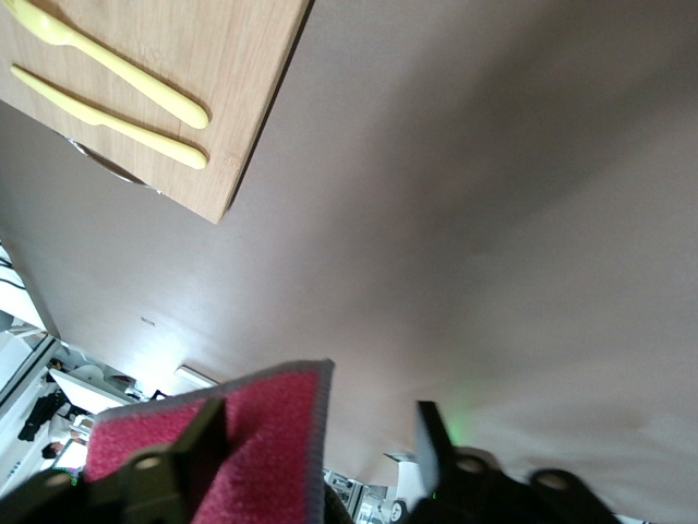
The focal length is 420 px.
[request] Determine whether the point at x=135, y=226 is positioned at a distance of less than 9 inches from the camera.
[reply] no
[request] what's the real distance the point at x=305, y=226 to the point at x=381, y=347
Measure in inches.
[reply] 9.0 inches
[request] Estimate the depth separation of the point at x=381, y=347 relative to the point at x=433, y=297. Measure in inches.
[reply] 5.3 inches
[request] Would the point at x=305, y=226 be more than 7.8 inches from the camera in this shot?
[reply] yes
